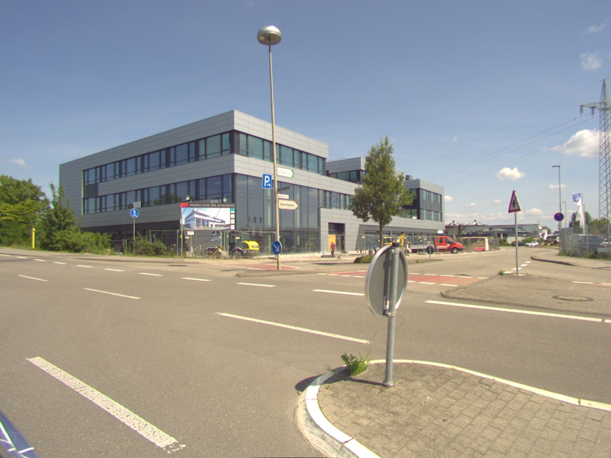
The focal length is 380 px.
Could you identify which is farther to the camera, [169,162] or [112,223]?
[112,223]

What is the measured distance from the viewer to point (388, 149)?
22.1 meters

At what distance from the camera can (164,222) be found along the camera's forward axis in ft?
148

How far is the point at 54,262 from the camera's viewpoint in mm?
22601

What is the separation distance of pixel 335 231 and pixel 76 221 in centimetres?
3430

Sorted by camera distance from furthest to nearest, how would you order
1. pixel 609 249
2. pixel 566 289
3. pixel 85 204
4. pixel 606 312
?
pixel 85 204, pixel 609 249, pixel 566 289, pixel 606 312

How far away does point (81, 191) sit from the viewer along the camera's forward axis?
5802cm

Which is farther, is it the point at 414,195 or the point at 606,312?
the point at 414,195

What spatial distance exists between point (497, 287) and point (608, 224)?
15.5 meters

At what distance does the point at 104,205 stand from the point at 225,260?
1444 inches

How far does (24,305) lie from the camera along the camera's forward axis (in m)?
8.08

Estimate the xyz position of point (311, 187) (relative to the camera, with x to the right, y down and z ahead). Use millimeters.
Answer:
(741, -5278, 49477)

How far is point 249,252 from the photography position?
30.8m

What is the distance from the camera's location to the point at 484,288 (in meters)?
9.83

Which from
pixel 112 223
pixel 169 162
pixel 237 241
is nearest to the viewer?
pixel 237 241

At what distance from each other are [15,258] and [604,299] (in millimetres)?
31440

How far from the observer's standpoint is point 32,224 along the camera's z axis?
122 ft

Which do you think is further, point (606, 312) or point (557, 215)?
point (557, 215)

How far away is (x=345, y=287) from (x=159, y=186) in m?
40.8

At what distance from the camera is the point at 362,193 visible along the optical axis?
21894 mm

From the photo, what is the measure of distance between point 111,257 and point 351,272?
63.9 feet

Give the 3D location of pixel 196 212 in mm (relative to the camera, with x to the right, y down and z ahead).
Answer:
(-7979, -1217, 27600)

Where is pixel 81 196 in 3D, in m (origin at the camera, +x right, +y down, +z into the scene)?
(-34.45, -4.85, 57.91)
